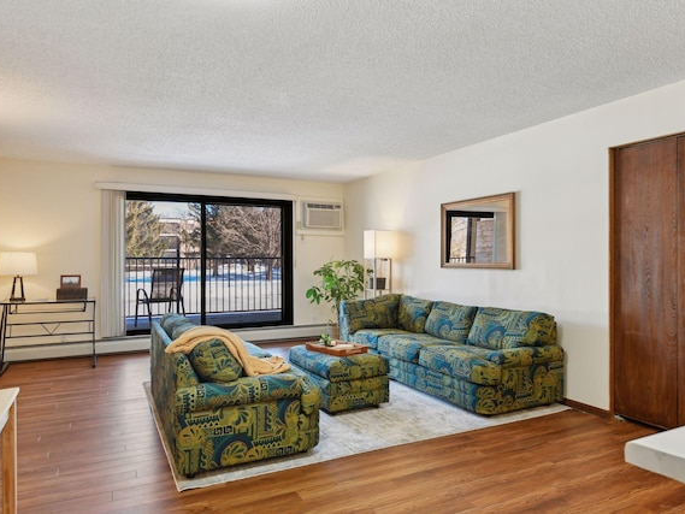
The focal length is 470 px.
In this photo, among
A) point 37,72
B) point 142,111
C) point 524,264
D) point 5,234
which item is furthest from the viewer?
point 5,234

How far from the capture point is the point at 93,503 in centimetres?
234

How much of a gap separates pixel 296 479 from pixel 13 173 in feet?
17.4

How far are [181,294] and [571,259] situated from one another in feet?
16.5

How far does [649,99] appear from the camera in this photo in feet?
11.4

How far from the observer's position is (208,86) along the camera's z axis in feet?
10.7

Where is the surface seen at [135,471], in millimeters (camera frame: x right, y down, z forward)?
(-1217, 1259, 2723)

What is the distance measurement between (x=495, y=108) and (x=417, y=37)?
1517 mm

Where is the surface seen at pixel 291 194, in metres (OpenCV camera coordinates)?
(-0.78, -0.96, 7.19)

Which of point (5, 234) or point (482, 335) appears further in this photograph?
point (5, 234)

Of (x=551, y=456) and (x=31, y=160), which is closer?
(x=551, y=456)

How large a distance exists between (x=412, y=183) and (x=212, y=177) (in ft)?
9.27

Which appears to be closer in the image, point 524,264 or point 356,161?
point 524,264

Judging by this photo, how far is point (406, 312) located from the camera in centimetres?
541

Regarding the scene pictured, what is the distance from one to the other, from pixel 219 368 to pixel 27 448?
58.2 inches

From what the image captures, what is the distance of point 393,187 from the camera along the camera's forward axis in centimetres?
640

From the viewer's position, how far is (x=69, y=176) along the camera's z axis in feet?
19.3

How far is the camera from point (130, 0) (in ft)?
7.10

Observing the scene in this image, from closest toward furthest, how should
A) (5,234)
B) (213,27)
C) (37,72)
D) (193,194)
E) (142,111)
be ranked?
(213,27) < (37,72) < (142,111) < (5,234) < (193,194)

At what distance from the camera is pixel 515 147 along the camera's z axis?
14.9 ft

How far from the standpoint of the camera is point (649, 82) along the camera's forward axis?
3298 millimetres

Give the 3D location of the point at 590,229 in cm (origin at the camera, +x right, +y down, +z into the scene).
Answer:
(202, -23, 388)

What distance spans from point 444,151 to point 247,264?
3477 mm
